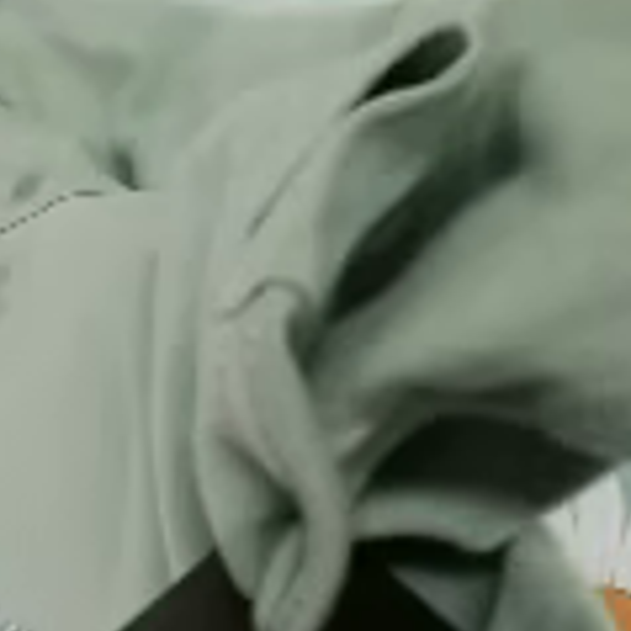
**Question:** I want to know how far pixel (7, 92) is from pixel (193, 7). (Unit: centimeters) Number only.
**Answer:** 6.5

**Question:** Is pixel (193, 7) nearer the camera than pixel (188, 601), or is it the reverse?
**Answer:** pixel (188, 601)

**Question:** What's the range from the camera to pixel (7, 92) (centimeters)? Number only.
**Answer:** 37.1

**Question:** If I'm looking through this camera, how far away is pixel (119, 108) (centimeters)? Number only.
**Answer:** 36.4

